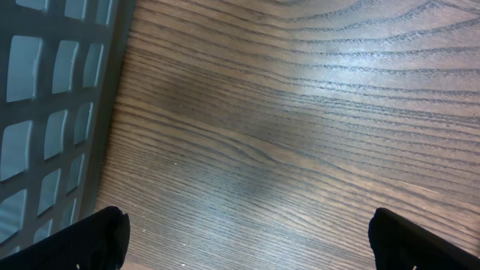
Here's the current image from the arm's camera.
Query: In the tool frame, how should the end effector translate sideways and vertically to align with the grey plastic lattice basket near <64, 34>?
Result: left 7.8 cm / up 6.5 cm
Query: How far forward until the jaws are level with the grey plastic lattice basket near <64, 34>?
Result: 4.5 cm
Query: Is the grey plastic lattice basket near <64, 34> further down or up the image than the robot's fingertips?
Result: up
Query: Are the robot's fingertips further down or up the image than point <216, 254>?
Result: up
